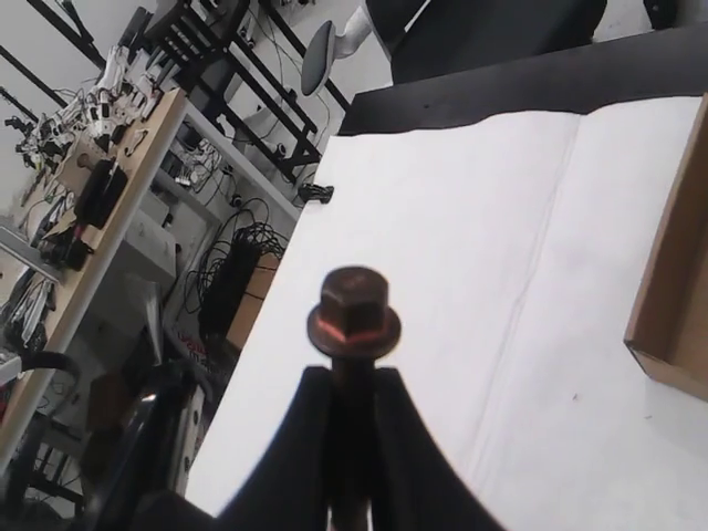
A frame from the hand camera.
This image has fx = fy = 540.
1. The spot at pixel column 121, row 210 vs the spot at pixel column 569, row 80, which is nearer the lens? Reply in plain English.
The spot at pixel column 569, row 80, it seems.
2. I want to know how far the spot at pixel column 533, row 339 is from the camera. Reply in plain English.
Somewhere near 39.1 cm.
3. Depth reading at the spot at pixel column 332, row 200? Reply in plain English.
Approximately 65.0 cm.
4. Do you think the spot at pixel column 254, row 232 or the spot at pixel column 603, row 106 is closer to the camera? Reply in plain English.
The spot at pixel column 603, row 106, I think.
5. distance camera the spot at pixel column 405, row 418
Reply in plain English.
It's about 9.8 cm away.
